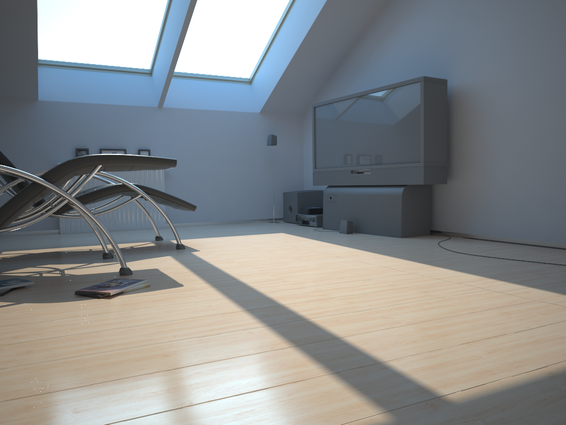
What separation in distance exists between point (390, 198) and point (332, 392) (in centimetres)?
361

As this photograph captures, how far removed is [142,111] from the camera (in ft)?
19.7

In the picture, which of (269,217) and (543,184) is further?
(269,217)

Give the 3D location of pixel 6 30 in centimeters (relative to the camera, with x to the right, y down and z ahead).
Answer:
(-256, -168, 454)

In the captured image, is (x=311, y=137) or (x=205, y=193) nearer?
(x=205, y=193)

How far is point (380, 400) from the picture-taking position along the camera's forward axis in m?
1.17

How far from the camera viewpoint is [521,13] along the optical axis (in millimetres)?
3883

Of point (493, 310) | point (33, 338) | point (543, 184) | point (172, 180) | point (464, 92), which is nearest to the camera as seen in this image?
point (33, 338)

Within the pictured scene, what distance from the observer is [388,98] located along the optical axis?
4.70 meters

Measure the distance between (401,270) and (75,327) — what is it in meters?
1.82

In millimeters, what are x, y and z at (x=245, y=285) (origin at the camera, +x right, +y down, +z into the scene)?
(-192, 377, 2524)

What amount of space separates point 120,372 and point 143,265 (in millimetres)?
1902

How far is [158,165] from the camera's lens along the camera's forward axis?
3.04 metres

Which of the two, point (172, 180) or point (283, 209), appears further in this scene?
point (283, 209)

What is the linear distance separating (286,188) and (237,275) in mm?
4212

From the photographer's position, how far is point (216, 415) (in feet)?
3.62

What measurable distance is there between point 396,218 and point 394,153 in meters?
0.63

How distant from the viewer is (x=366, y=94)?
16.3 feet

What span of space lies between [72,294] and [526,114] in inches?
138

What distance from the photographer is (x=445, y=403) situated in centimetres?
115

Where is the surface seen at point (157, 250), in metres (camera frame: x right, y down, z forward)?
(-1.02, 0.31, 3.98)

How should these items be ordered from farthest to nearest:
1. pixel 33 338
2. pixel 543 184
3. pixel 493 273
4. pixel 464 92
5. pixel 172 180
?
pixel 172 180
pixel 464 92
pixel 543 184
pixel 493 273
pixel 33 338

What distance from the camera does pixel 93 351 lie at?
1556mm
